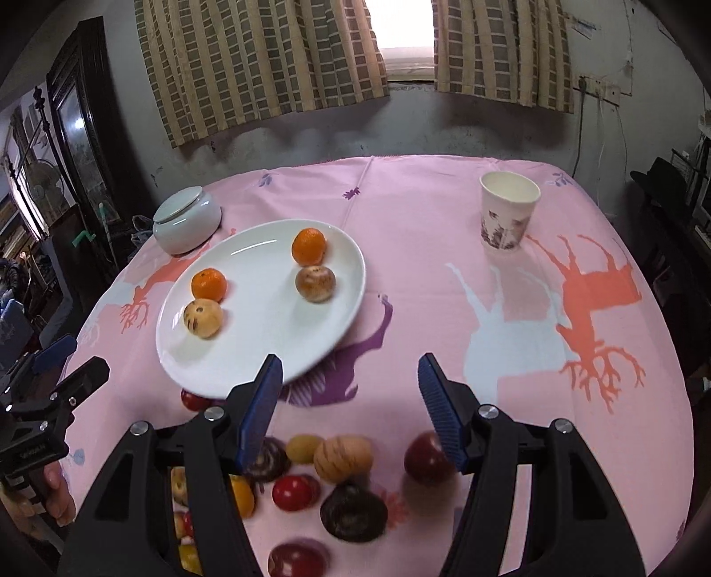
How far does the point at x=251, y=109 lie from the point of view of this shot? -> The point at x=251, y=109 lies at roughly 31.7 inches from the camera.
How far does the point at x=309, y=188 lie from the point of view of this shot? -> The point at x=309, y=188 lies at roughly 18.5 inches from the camera.
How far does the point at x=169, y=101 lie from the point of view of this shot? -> The point at x=169, y=101 lies at roughly 28.9 inches from the camera.
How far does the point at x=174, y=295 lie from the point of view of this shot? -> The point at x=174, y=295 lies at roughly 11.9 inches from the camera.
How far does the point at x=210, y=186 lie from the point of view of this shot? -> The point at x=210, y=186 lies at roughly 23.9 inches from the camera.
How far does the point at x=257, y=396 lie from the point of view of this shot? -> The point at x=257, y=396 lies at roughly 3.5 inches from the camera.
